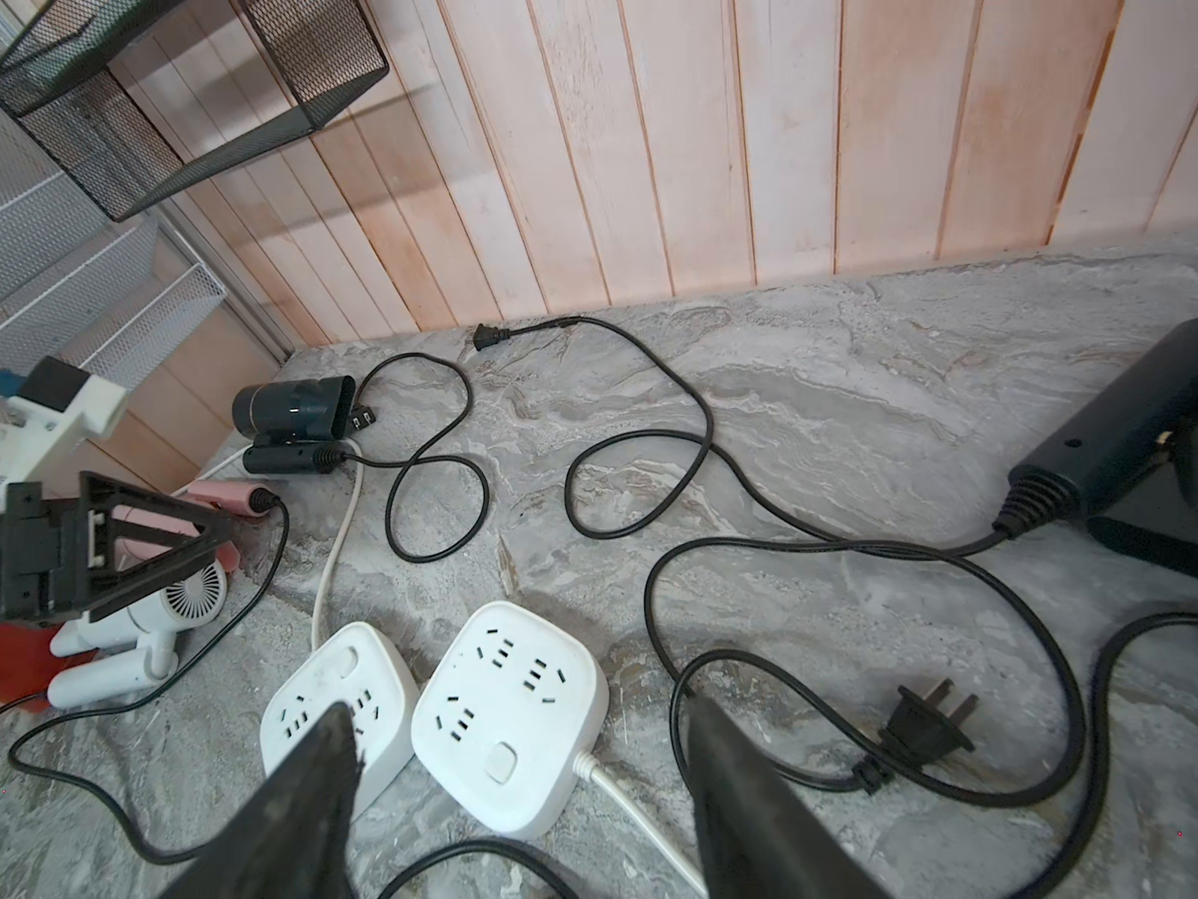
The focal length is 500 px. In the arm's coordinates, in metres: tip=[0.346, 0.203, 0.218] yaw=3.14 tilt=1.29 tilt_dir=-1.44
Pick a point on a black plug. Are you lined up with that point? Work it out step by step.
Black plug: at (921, 735)
Spot straight below the gripper: (711, 885)
Error right in the image ≈ 0.102 m
Error up in the image ≈ 0.042 m
Image right, in the arm's axes = (cos(yaw), sin(yaw)) = (cos(3.14), sin(3.14)) = (-1.000, 0.002)
Image up, in the arm's axes = (-sin(yaw), cos(yaw)) = (-0.002, -1.000)
Move = error right × image right + error up × image up = 0.102 × (-1.000, 0.002) + 0.042 × (-0.002, -1.000) = (-0.102, -0.042) m
Target = tip + move = (0.346, 0.203) + (-0.102, -0.042) = (0.244, 0.161) m
Length of the move = √((-0.102)² + (-0.042)²) = 0.110 m
Lined up (within 0.02 m)? 0.110 ≥ 0.02, so no
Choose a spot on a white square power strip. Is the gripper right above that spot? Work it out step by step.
White square power strip: at (511, 706)
Spot straight below the gripper: (711, 885)
Error right in the image ≈ -0.087 m
Error up in the image ≈ 0.073 m
Image right, in the arm's axes = (cos(yaw), sin(yaw)) = (cos(3.14), sin(3.14)) = (-1.000, 0.002)
Image up, in the arm's axes = (-sin(yaw), cos(yaw)) = (-0.002, -1.000)
Move = error right × image right + error up × image up = -0.087 × (-1.000, 0.002) + 0.073 × (-0.002, -1.000) = (0.087, -0.073) m
Target = tip + move = (0.346, 0.203) + (0.087, -0.073) = (0.433, 0.130) m
Length of the move = √(0.087² + (-0.073)²) = 0.114 m
Lined up (within 0.02 m)? 0.114 ≥ 0.02, so no
